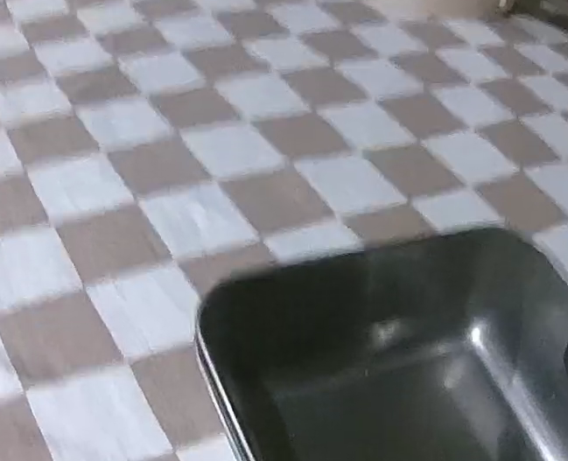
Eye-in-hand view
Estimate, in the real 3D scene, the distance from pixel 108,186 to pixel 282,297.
12.4 centimetres
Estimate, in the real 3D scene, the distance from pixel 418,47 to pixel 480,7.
8.5 centimetres
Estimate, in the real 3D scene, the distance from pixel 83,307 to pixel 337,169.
13.9 centimetres
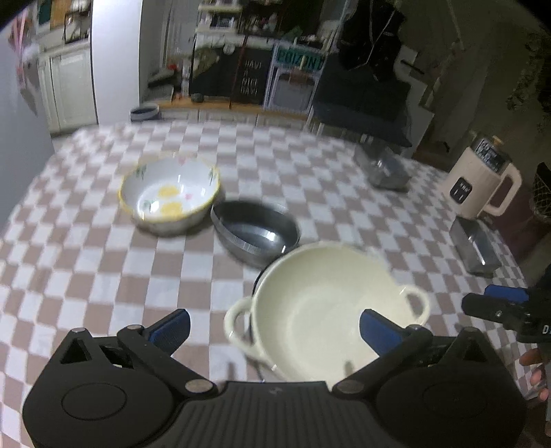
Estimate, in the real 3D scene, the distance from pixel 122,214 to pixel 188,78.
193.0 centimetres
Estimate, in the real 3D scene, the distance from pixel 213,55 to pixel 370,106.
132.3 centimetres
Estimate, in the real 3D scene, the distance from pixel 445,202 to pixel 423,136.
206.8 centimetres
